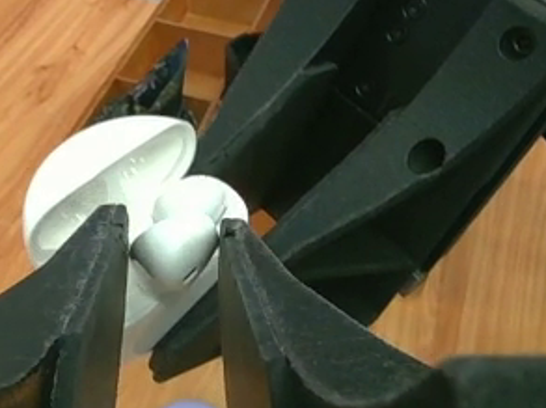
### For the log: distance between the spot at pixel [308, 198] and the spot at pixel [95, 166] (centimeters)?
5.3 centimeters.

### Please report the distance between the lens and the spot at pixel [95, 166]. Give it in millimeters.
150 millimeters.

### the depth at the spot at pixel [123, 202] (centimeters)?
15.7 centimeters.

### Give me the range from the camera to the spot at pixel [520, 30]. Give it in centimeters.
17.5 centimeters.

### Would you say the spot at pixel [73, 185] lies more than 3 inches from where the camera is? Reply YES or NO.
YES.

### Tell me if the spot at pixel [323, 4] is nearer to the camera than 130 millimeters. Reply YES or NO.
NO.

